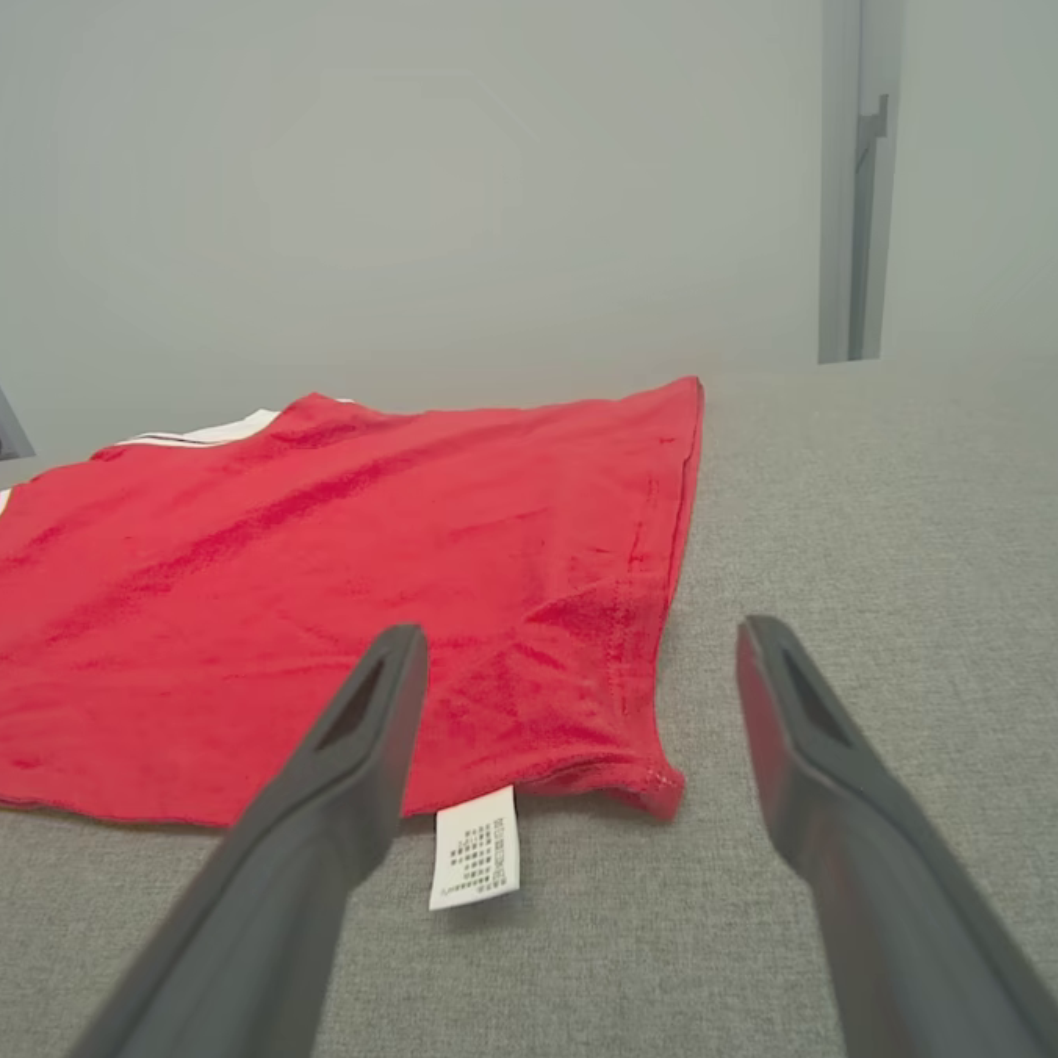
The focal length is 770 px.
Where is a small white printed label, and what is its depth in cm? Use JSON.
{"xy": [478, 874], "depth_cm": 20.8}
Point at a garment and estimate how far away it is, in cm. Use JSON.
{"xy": [88, 662], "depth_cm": 31.0}
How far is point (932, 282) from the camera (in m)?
0.783
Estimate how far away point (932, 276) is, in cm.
78.2
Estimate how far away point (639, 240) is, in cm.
78.3
